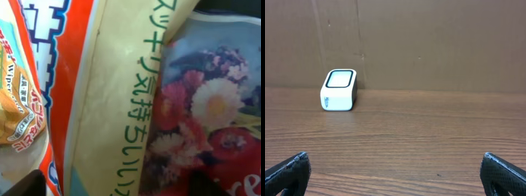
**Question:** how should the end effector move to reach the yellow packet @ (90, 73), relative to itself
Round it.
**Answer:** Left by 1 cm, then up by 5 cm, then back by 0 cm.

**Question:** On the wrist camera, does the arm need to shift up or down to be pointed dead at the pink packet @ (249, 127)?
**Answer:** Up.

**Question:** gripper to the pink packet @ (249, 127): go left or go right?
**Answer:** Right.

